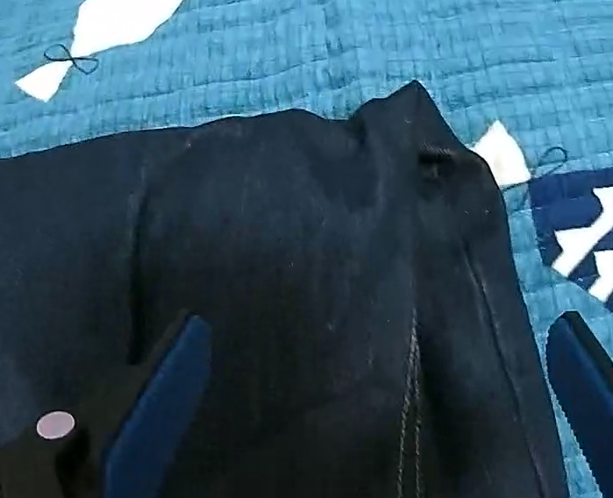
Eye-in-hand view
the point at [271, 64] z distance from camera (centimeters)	26.1
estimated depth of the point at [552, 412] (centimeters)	18.8
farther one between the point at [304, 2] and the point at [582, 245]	point at [304, 2]
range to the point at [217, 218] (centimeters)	21.2
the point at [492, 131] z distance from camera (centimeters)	23.6
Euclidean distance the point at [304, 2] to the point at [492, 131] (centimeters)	12.2
